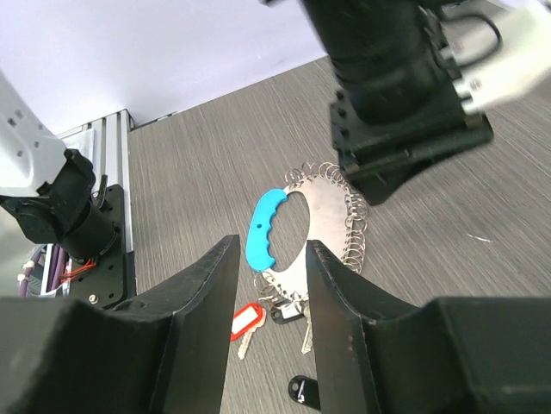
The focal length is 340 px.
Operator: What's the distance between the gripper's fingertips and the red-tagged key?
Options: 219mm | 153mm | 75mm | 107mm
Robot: 219mm
